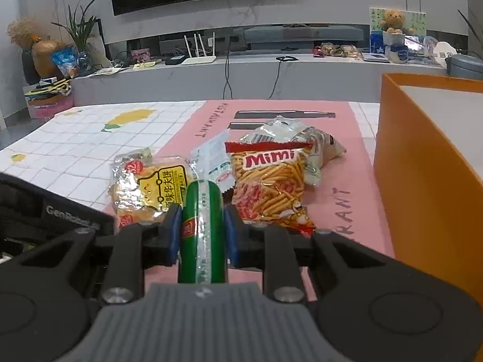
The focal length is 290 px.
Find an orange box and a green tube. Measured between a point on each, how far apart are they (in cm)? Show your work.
Orange box: at (447, 156), depth ≈ 11.6 cm
Green tube: at (203, 233), depth ≈ 10.9 cm
Gap in the image plane ≈ 13.4 cm
Depth gap = 11.6 - 10.9 = 0.7 cm
Distance = √(gap in the image plane² + depth gap²) = √(13.4² + 0.7²) = 13.4 cm
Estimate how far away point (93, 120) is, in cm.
60.0
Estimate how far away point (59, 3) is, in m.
1.948
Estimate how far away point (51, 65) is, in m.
1.982
